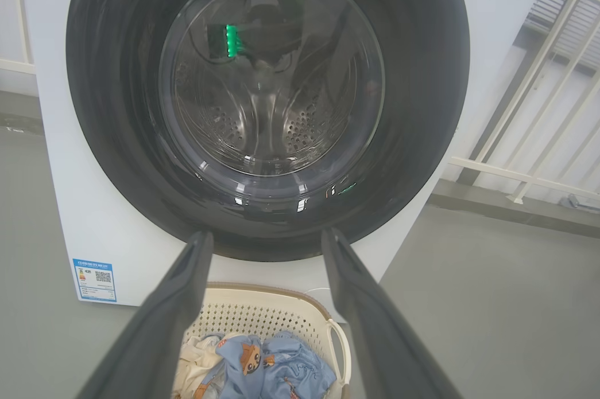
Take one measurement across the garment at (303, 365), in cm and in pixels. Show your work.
Real size ≈ 10.6 cm
Endpoints: (263, 365), (327, 365)
Size in the image = 327 − 263 = 64 px
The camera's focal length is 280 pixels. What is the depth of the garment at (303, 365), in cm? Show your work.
Depth = focal length × real size / size in the image = 280 × 10.6 / 64 = 46.4 cm
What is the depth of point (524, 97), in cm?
135.3
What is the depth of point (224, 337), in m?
0.554
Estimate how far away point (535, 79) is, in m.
1.303
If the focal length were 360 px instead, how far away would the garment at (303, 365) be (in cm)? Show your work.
Depth = focal length × real size / size in the image = 360 × 10.6 / 64 = 59.6 cm
